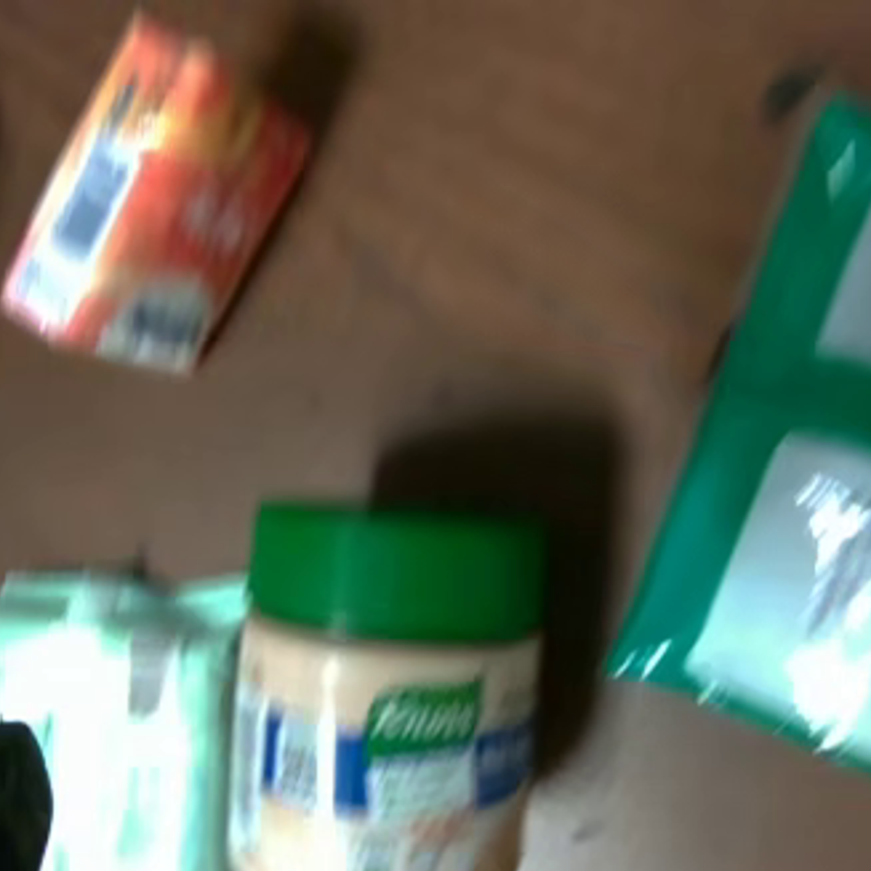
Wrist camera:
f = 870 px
Prompt: Turn the image upside down: which of the packet near (187, 150) or the jar would now appear lower?
Response: the packet

Prompt: Would nudging the camera leftward bring the packet near (187, 150) closer to the middle of the view?
Response: yes

Prompt: To stop the packet near (187, 150) from being pushed sideways into the jar, which side of the packet near (187, 150) should a stopper go on, left or right, as the camera sees it?
Response: right

Prompt: Reading the picture as a north-up map, is the packet near (187, 150) further north than the jar?
Response: yes

